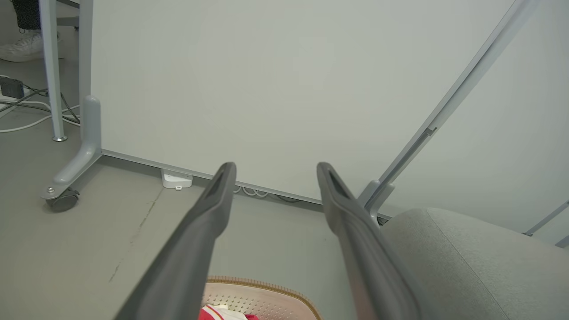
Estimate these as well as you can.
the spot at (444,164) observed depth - 83.3 centimetres
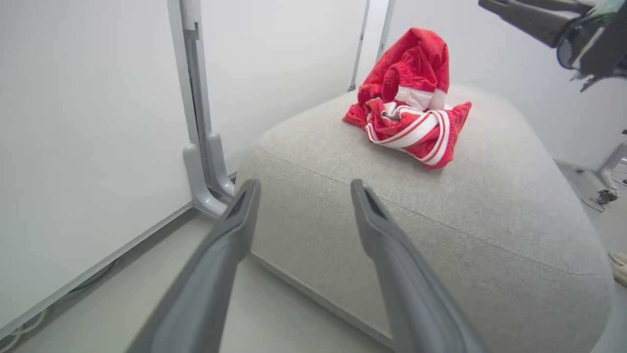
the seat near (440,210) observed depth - 29.1 centimetres
